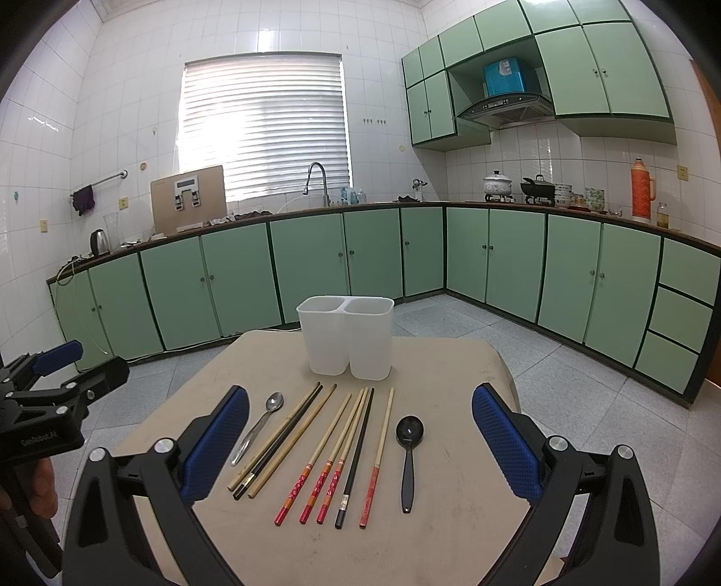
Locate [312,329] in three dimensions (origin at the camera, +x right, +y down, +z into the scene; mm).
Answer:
(-76, 35, 435)

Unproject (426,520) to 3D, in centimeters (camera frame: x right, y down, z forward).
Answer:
(6.5, 21.0, 20.6)

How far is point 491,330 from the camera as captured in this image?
1.628 meters

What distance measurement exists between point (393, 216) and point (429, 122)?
1078 millimetres

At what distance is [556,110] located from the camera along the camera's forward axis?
3.230ft

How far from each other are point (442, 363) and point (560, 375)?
42.17 inches

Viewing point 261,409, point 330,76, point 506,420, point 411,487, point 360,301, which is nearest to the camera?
point 506,420

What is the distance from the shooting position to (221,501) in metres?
0.226

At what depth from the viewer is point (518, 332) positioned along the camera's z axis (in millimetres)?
1555

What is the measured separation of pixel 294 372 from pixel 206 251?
1.361 meters

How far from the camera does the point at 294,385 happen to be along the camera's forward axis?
44.9cm

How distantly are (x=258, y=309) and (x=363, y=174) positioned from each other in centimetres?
149.8

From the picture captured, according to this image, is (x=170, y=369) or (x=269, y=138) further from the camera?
(x=269, y=138)

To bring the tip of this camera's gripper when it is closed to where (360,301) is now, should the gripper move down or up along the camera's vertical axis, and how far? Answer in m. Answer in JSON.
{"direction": "up", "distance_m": 0.046}

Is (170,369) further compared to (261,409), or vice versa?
(170,369)

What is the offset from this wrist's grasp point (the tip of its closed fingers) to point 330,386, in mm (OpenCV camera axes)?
(-50, 94, 313)

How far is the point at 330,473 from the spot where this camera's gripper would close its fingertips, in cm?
21.7

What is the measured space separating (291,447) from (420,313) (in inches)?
69.11

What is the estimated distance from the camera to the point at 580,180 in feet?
4.387

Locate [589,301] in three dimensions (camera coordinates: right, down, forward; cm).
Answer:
(124.1, -2.9, 111.8)

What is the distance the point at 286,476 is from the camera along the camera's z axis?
0.890ft

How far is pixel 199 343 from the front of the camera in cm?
161.0

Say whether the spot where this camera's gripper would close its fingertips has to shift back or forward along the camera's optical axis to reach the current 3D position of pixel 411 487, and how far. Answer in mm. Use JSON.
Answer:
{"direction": "forward", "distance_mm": 118}

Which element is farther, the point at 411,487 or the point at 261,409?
the point at 261,409

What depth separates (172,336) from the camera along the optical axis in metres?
1.514

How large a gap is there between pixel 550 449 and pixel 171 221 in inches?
80.75

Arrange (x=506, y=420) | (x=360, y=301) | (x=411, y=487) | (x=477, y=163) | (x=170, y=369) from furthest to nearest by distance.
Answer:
(x=477, y=163)
(x=170, y=369)
(x=360, y=301)
(x=411, y=487)
(x=506, y=420)
